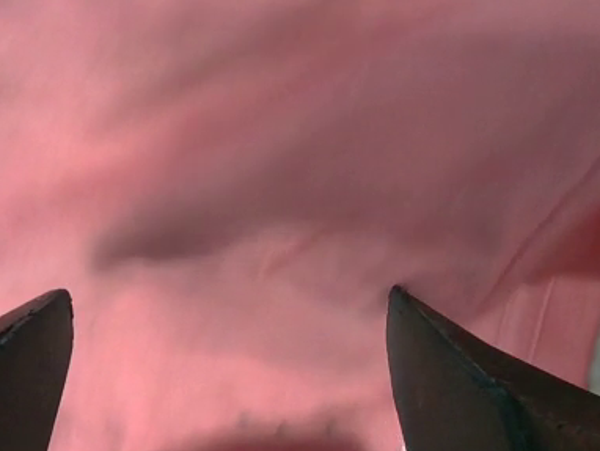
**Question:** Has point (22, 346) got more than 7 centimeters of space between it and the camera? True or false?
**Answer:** True

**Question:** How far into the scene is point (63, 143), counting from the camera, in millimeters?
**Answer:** 154 millimeters

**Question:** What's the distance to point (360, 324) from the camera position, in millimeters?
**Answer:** 177 millimeters

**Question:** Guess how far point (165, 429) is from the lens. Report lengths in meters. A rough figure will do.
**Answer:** 0.21 meters

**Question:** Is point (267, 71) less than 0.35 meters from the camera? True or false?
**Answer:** True

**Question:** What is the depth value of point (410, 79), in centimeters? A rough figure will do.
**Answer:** 14 centimeters

